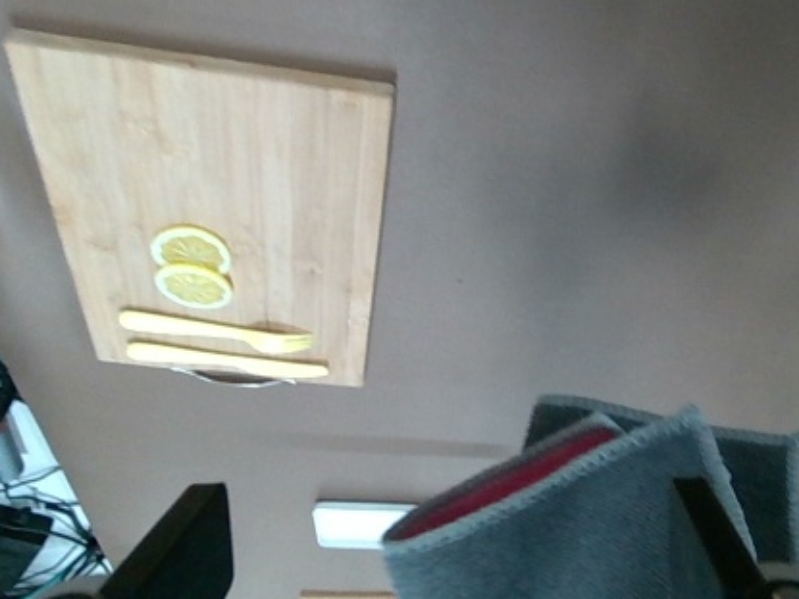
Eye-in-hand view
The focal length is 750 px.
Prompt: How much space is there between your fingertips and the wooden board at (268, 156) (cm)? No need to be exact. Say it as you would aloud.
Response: Thirty-nine centimetres

